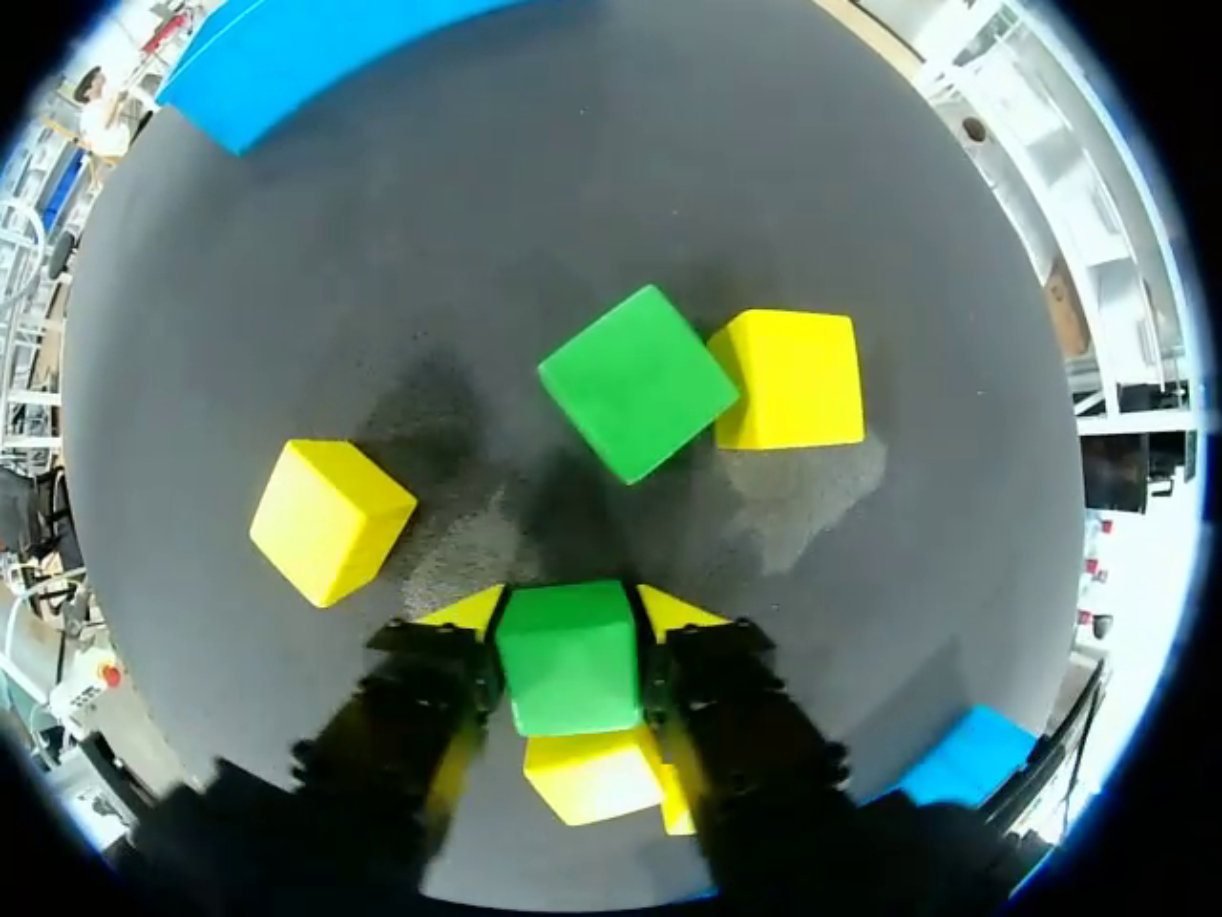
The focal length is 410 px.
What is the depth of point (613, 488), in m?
0.103
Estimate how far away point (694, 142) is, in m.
0.102
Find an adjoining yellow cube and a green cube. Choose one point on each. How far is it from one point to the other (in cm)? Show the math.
Adjoining yellow cube: at (600, 774), depth: about 7.2 cm
Green cube: at (638, 383), depth: about 7.3 cm
Offset in the image plane: about 8.9 cm
Depth offset = 7.3 - 7.2 = 0.1 cm
Total distance = sqrt(offset in the image plane^2 + depth offset^2) = sqrt(8.9^2 + 0.1^2) = 8.9 cm
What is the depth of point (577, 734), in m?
0.081
